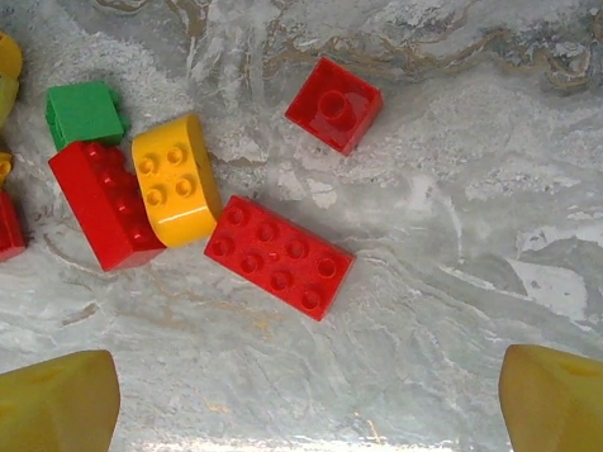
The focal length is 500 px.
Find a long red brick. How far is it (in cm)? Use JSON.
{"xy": [278, 257], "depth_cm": 22.5}
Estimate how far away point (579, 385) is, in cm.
7.3
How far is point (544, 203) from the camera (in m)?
0.217
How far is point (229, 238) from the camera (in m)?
0.231
